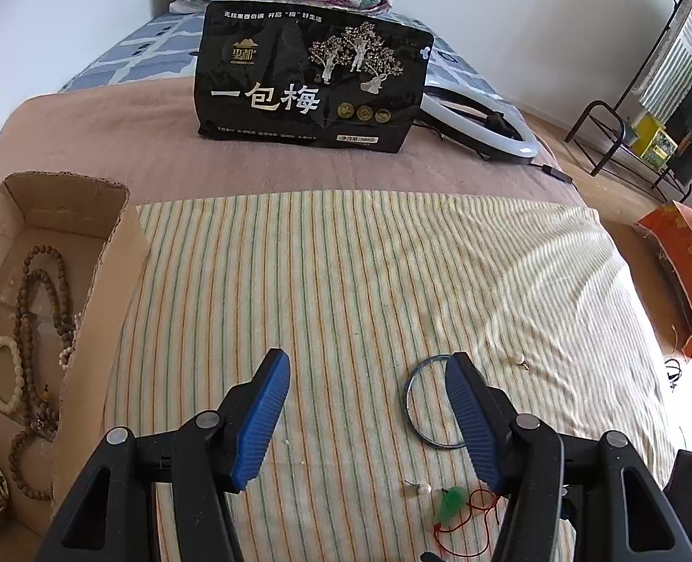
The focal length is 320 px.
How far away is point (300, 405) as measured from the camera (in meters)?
0.190

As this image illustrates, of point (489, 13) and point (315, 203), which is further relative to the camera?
point (489, 13)

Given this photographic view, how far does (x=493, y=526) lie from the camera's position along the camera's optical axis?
16.1 centimetres

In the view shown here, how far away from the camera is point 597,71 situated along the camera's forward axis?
1.228 metres

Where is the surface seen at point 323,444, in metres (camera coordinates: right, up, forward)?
(-0.015, -0.099, 0.179)

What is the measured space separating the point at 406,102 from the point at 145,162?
28.0cm

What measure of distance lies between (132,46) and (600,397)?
1049 millimetres

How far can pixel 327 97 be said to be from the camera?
295 millimetres

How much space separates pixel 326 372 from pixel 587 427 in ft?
0.811

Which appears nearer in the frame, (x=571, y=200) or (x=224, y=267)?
(x=224, y=267)

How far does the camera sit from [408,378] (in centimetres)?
21.1

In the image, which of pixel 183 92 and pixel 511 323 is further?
pixel 183 92

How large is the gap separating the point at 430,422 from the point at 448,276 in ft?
0.412

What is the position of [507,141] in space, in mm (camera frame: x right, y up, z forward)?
(224, 195, 383)

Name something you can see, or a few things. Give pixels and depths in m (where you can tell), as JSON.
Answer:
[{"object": "orange box", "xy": [690, 269]}, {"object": "cardboard box", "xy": [117, 279], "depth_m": 0.165}, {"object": "clothes rack", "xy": [680, 95]}, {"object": "bangle", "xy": [429, 406]}, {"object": "white bracelet", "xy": [0, 373]}, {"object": "black snack bag", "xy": [310, 79], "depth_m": 0.281}]

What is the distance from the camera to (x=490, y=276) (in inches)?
10.93

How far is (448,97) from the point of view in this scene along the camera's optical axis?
0.501 metres

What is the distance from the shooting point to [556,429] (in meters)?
0.211
